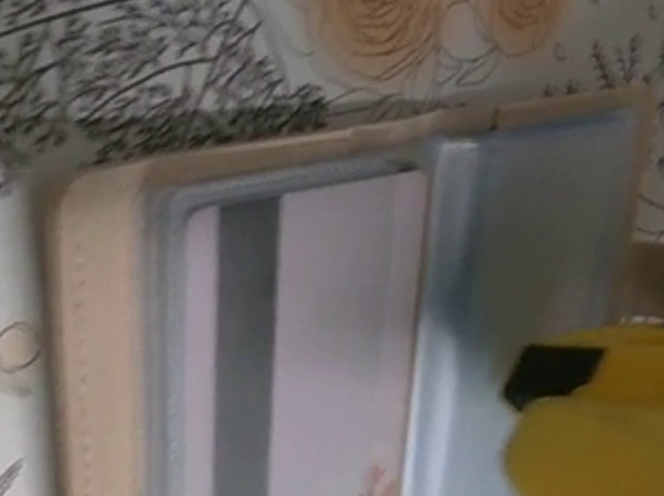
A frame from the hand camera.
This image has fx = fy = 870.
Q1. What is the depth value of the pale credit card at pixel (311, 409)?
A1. 15.6 cm

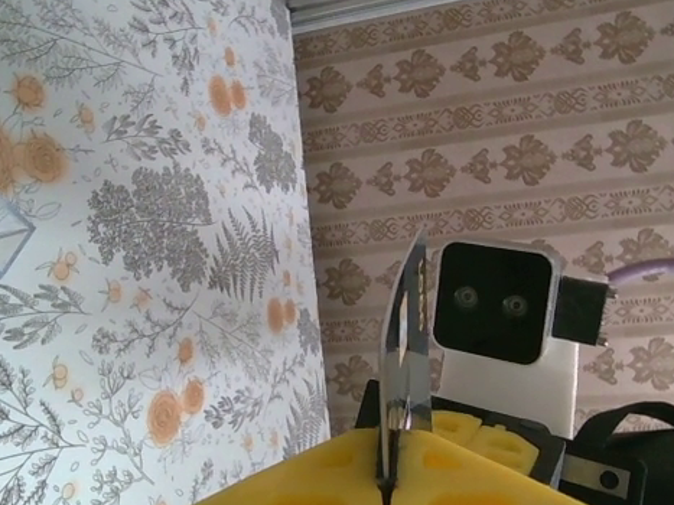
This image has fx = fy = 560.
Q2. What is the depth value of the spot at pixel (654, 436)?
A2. 23.9 cm

